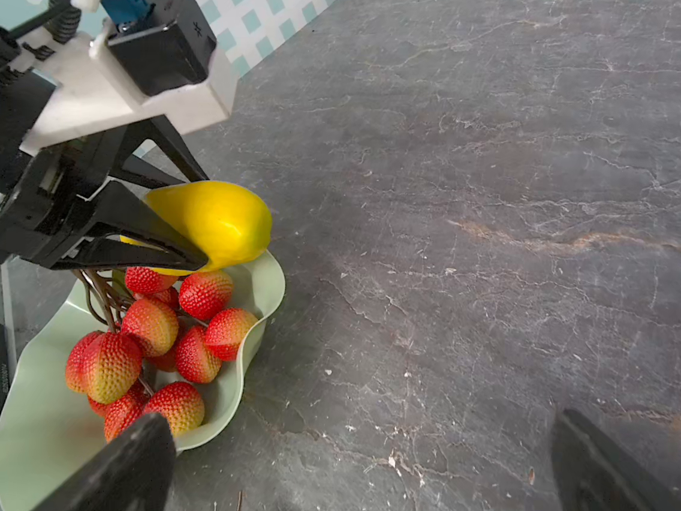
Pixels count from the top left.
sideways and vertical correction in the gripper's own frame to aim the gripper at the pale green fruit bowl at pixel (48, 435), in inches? Shift 8.7 inches to the left and 7.0 inches down.
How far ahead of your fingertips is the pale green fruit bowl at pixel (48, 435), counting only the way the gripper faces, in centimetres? I'd say 13.0 centimetres.
